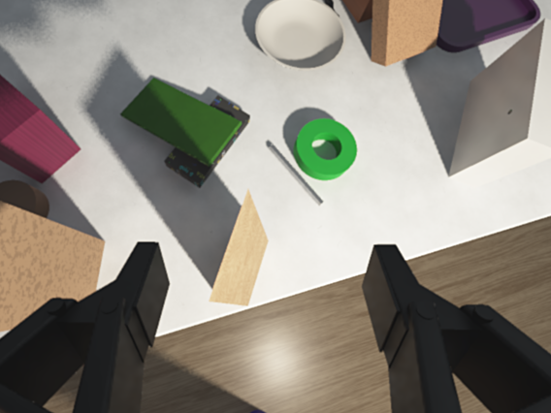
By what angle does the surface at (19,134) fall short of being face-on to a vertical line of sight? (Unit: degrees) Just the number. 89
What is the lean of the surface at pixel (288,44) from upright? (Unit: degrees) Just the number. 90
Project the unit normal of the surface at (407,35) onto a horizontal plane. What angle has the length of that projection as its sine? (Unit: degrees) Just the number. 54
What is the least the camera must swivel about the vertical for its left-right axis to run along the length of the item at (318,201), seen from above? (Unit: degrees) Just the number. 50
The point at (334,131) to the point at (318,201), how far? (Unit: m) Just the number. 0.079
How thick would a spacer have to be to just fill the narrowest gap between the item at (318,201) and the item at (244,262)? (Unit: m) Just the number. 0.065
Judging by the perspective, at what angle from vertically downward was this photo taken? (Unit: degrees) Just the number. 16
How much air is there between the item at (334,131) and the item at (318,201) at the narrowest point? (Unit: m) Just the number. 0.005
